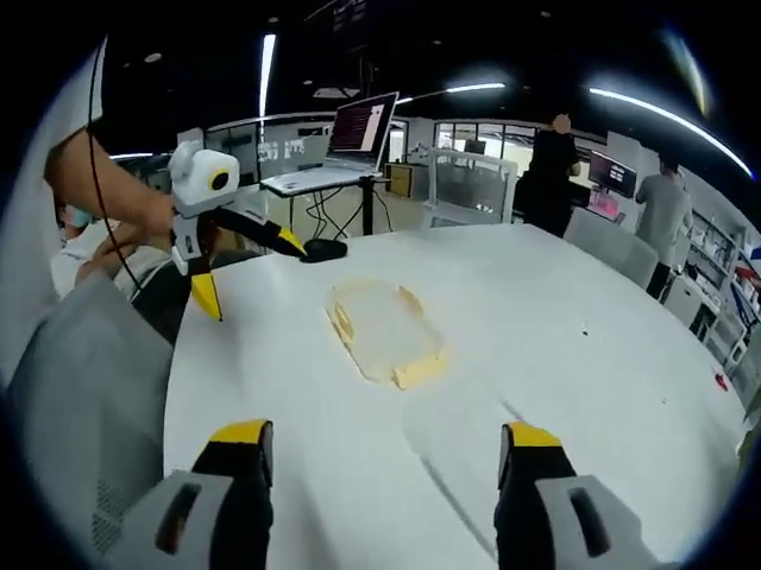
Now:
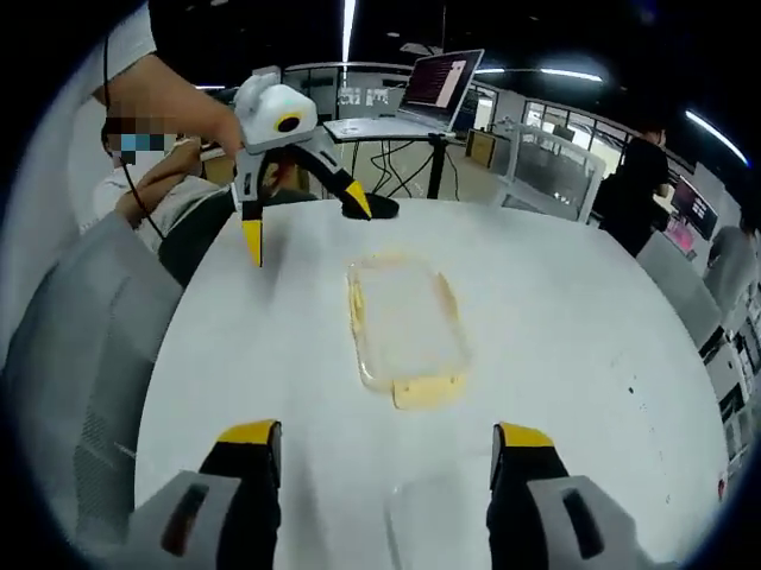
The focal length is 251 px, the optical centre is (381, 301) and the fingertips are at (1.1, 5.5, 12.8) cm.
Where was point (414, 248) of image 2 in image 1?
[372, 274]
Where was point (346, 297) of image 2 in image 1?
[329, 322]
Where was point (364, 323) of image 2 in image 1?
[353, 335]
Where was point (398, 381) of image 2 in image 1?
[398, 368]
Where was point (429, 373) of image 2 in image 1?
[416, 358]
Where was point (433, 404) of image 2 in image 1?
[426, 379]
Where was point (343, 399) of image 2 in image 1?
[354, 394]
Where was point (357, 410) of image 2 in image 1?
[369, 399]
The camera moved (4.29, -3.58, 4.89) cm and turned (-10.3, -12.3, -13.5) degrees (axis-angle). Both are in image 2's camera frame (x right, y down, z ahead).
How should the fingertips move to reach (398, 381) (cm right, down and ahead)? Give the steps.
In image 1: (398, 368)
Lens distortion: small
Corrected for the turn = (398, 368) rotated by (10.3, 12.3, 13.5) degrees = (441, 331)
Shift in y = 331 - 381 = -50 px
Pixels from centre = 331 - 301 = 30 px
Depth = (focal length · move down - pixels from centre · move ahead) / shift = (251 · (-3.58) - 30 · 4.89) / (-50) = (-898.58 - 146.7) / (-50) = -1045.28 / (-50) = 20.9 cm
Right of the camera ≈ 1.5 cm
Down from the camera ≈ 7.0 cm
Offset = (right, down, depth) - fingertips = (1.5, 7.0, 20.9) - (1.1, 5.5, 12.8) = (0.4, 1.5, 8.1) cm
If I closed now, would that point be between the fingertips? no
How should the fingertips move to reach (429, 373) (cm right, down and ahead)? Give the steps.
In image 1: (416, 358)
Lens distortion: small
Corrected for the turn = (416, 358) rotated by (10.3, 12.3, 13.5) degrees = (462, 327)
Shift in y = 327 - 373 = -46 px
Pixels from centre = 327 - 301 = 26 px
Depth = (focal length · move down - pixels from centre · move ahead) / shift = (251 · (-3.58) - 26 · 4.89) / (-46) = (-898.58 - 127.14) / (-46) = -1025.72 / (-46) = 22.3 cm
Right of the camera ≈ 4.5 cm
Down from the camera ≈ 6.7 cm
Offset = (right, down, depth) - fingertips = (4.5, 6.7, 22.3) - (1.1, 5.5, 12.8) = (3.4, 1.2, 9.5) cm
If I closed now, would that point be between the fingertips? no
